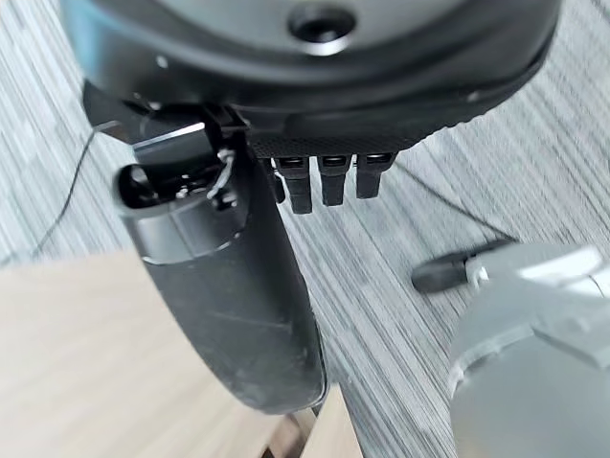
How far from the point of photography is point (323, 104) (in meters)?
0.05

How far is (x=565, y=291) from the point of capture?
7.34 inches

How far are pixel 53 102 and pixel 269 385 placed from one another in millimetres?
1182

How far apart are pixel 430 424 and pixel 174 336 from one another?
55.4cm

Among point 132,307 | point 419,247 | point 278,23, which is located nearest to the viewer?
point 278,23

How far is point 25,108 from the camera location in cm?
93.2

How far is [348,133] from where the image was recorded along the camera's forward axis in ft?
0.20

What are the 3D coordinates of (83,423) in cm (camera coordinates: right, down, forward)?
(-25.2, 22.1, 32.1)

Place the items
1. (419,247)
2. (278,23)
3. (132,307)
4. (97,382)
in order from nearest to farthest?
1. (278,23)
2. (97,382)
3. (132,307)
4. (419,247)

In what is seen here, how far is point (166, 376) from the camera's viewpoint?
0.43 metres

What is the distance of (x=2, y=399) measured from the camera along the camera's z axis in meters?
0.28

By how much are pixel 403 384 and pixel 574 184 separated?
49.9 cm

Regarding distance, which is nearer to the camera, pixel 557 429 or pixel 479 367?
pixel 557 429

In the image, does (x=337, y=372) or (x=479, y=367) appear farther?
(x=337, y=372)

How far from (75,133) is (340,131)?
1.09m

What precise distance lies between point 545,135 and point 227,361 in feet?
2.15

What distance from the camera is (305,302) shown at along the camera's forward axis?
0.273 feet

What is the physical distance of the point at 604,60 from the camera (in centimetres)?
47.9

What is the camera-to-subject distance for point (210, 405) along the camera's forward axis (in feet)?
1.53

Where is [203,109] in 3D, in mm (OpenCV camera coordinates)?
(-18, -21, 53)

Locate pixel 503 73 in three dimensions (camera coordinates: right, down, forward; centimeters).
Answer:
(3.2, -2.5, 4.8)

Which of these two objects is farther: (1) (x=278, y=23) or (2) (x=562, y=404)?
(2) (x=562, y=404)

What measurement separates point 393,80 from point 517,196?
0.61 m
